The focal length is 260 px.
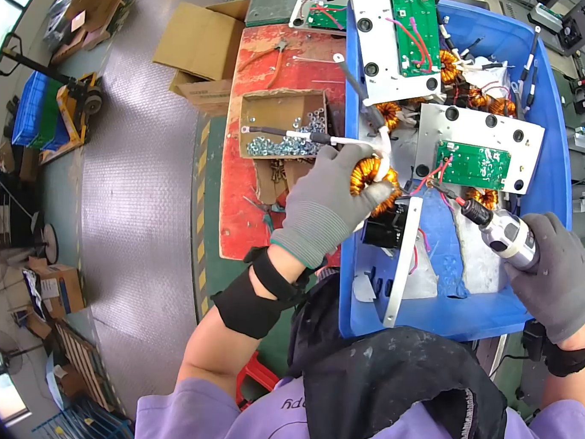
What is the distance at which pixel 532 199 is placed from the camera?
1.213ft

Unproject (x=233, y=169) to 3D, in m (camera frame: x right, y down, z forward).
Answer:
(-0.138, -0.112, 0.587)

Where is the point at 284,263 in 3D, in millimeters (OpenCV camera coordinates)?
(-8, 42, 249)

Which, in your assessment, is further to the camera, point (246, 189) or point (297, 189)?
point (246, 189)

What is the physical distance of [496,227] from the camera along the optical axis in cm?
18.0

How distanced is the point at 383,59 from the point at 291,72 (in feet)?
0.855

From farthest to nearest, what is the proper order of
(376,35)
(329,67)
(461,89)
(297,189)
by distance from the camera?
(329,67) → (461,89) → (376,35) → (297,189)

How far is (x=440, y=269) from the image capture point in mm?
500

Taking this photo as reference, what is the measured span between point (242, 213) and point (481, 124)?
52.9 centimetres

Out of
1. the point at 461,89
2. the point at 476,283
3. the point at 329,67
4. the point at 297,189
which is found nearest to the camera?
the point at 297,189

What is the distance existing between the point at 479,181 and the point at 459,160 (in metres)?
0.062

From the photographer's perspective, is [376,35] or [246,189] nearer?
[376,35]

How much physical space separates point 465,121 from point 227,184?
518 mm

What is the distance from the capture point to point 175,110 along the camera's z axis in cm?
147.2

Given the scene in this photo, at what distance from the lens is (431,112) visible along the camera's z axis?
1.272 feet

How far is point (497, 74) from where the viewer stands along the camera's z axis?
37.2cm

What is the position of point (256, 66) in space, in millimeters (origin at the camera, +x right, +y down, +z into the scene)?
(-103, -378, 569)

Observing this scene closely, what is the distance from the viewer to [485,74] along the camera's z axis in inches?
14.62

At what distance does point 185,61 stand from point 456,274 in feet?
3.558

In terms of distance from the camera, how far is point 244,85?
0.577 metres

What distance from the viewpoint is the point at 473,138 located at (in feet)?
1.212

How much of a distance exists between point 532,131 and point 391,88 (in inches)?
11.68

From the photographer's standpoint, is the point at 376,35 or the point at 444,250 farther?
the point at 444,250
